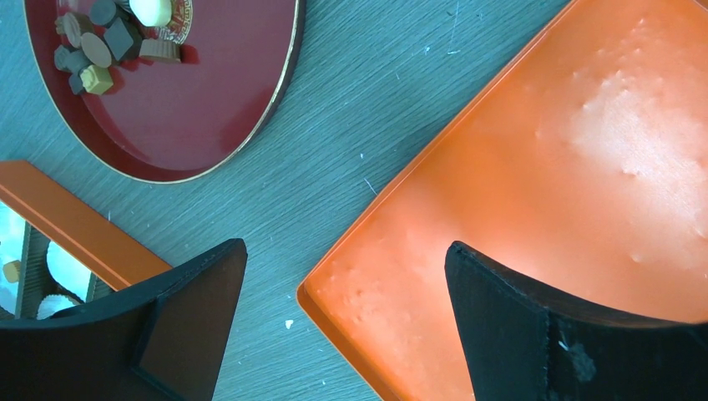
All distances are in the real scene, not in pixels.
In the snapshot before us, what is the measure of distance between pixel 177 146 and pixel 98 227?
0.456 feet

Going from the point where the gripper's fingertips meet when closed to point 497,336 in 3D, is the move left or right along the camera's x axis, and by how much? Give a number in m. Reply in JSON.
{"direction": "right", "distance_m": 0.044}

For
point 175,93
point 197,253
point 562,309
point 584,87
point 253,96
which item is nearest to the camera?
point 562,309

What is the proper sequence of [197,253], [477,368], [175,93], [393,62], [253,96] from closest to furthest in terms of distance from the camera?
[477,368], [393,62], [253,96], [175,93], [197,253]

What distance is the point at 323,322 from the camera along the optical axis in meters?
0.31

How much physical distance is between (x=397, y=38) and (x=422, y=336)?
22.5 centimetres

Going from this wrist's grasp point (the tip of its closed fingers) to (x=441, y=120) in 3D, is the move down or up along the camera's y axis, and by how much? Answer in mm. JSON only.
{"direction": "up", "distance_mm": 77}

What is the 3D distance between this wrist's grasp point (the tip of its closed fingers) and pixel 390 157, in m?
0.14

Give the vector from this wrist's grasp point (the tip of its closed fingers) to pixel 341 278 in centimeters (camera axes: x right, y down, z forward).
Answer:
(-0.4, 4.3, 15.4)

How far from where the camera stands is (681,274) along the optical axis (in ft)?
0.71

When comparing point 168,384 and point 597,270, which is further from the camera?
point 597,270

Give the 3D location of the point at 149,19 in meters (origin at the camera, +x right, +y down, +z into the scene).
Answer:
(-0.167, -0.155, 0.299)

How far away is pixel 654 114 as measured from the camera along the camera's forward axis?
20.7 centimetres

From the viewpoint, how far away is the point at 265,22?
28.2 centimetres

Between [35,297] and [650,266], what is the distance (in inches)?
23.61

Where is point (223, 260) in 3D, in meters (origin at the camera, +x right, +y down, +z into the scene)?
(-0.043, 0.019, 0.124)

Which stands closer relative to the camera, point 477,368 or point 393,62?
point 477,368

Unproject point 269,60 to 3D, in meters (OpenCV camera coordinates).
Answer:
(-0.064, -0.115, 0.287)

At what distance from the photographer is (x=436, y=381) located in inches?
11.44

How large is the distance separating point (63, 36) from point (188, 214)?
21.9cm

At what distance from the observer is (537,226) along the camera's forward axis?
241 millimetres

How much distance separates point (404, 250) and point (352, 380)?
0.13m

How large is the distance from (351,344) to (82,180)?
0.35m

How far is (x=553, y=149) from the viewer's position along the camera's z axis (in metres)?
0.23

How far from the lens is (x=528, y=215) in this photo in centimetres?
24.2

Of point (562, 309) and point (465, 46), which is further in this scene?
point (465, 46)

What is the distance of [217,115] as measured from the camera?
1.034 feet
